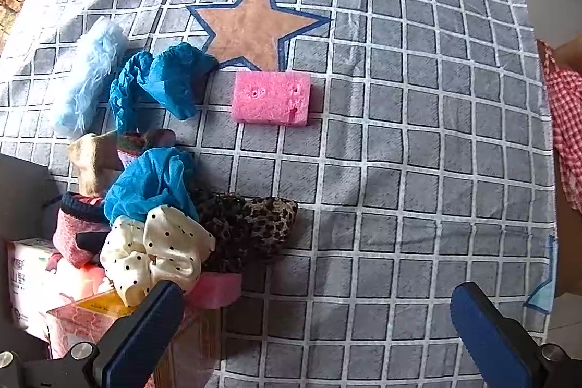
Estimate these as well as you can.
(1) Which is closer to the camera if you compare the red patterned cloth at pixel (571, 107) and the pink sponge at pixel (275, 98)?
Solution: the pink sponge
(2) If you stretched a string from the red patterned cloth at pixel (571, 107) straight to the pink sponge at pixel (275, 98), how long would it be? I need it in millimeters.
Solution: 509 millimeters
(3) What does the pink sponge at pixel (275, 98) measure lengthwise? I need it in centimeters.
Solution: 6.9 centimeters
